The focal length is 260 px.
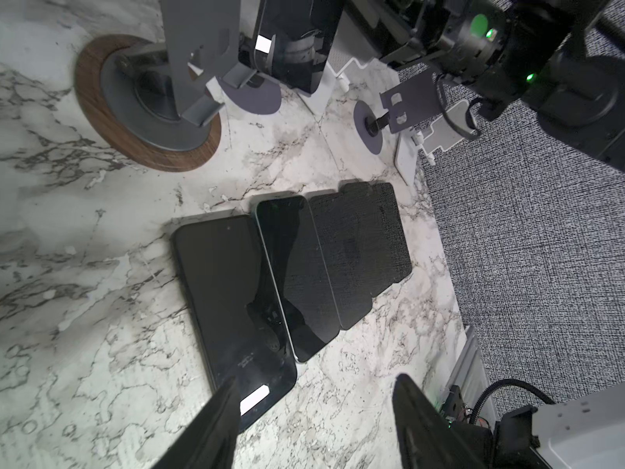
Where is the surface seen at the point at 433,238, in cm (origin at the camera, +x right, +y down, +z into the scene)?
(26.1, 0.9, 55.8)

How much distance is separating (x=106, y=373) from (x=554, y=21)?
38.6cm

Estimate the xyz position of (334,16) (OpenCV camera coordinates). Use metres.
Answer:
(0.019, -0.174, 0.228)

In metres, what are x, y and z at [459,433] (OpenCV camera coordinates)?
(0.216, 0.273, 0.374)

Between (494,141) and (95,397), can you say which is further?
(494,141)

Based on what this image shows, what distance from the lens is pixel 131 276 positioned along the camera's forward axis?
0.167 m

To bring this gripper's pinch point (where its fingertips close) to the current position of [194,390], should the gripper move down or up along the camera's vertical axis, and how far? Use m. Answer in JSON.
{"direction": "down", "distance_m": 0.047}

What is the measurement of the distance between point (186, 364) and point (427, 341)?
39.6 cm

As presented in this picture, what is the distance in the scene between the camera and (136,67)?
171mm

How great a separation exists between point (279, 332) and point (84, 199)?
0.535 ft

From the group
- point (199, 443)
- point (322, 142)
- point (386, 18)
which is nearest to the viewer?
point (199, 443)

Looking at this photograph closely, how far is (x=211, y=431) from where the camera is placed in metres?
0.066

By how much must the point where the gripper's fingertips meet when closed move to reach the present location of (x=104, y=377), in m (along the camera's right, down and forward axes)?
(-0.118, 0.022, 0.055)

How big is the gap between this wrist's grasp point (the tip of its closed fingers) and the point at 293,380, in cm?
15.4

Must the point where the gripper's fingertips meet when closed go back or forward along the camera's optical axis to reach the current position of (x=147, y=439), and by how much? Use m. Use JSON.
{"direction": "forward", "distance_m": 0.062}

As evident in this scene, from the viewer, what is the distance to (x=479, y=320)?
63.2cm

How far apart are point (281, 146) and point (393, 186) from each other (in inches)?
9.96

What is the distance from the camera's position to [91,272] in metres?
0.154

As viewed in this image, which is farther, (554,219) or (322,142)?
(554,219)

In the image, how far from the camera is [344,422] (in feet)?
0.885

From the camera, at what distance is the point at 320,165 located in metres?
0.328

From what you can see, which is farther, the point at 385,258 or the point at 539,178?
the point at 539,178

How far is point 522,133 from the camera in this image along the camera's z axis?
53.0 cm

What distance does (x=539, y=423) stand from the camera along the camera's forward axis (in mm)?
308

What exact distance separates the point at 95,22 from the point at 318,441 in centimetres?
35.5

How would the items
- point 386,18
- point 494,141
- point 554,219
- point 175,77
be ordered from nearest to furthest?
point 175,77 < point 386,18 < point 554,219 < point 494,141
